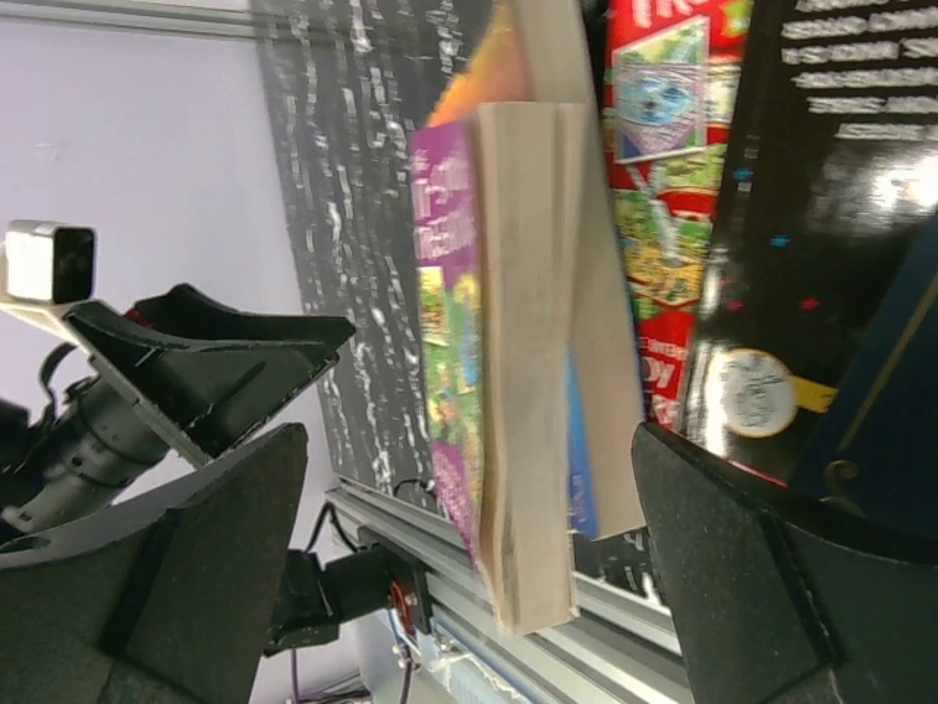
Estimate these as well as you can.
The answer for where the blue book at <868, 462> is vertically in the image relative to the back cover at <828, 189> is down.
As viewed by the camera, the gripper fingers sit, relative to the back cover at <828, 189>, on the left.
Horizontal direction the blue book must be moved in the image to align with the gripper: left.
